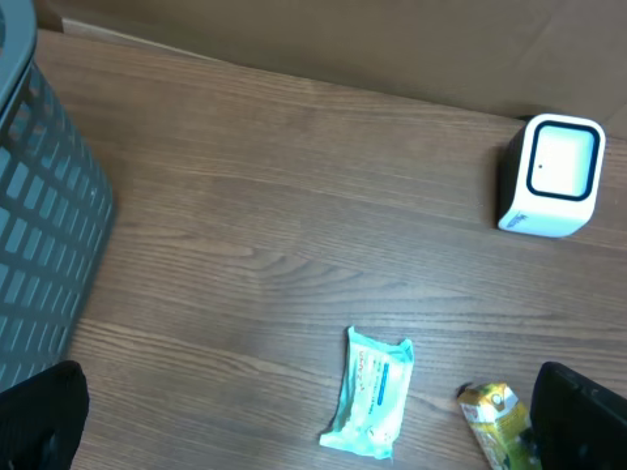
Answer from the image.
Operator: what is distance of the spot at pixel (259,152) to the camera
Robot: 554 mm
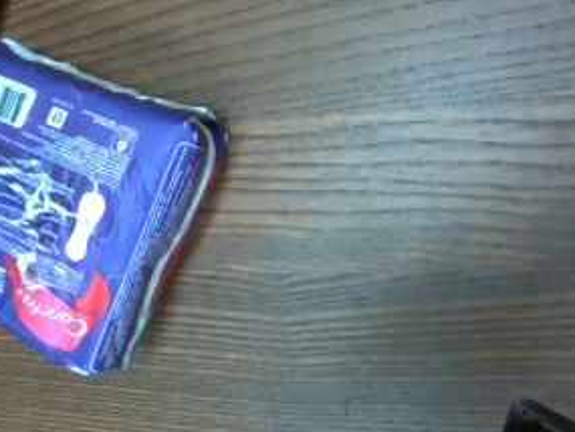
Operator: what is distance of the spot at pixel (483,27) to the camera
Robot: 293 mm
